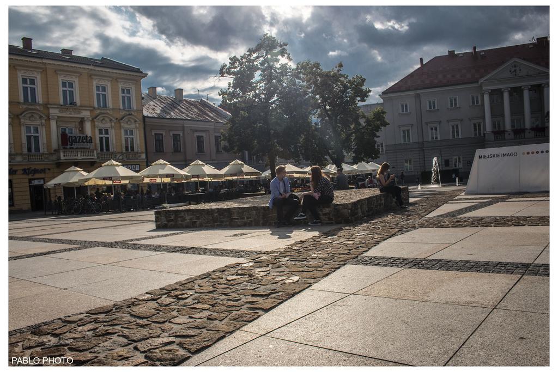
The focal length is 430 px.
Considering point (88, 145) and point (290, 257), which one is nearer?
point (290, 257)

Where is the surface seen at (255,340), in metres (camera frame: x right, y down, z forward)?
(-0.19, 1.25, 3.49)

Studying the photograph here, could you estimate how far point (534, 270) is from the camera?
4875 millimetres

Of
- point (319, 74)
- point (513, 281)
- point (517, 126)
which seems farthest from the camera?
point (517, 126)

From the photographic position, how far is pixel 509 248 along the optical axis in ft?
20.4

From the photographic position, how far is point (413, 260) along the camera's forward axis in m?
5.90

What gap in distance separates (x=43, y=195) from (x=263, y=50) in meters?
23.3

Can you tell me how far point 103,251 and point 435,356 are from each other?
24.1 ft

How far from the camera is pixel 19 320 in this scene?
14.1ft

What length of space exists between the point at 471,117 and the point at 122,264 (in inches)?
2205

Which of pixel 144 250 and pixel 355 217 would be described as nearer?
pixel 144 250

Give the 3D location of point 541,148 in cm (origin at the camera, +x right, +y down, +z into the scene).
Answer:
(1064, -152, 1750)

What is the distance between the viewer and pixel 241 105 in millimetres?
26000

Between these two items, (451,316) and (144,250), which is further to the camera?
(144,250)

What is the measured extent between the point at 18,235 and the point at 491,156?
18559 millimetres

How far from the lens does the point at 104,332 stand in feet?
12.6

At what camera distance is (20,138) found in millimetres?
35094

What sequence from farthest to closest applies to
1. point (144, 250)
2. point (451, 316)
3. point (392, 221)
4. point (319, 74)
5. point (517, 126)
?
point (517, 126), point (319, 74), point (392, 221), point (144, 250), point (451, 316)

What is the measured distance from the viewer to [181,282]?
5531mm

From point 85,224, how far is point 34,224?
4.61 meters

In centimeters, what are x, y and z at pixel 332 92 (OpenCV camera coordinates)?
(449, -784, 3616)

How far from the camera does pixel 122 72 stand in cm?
4094

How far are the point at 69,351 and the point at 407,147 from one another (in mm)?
56610
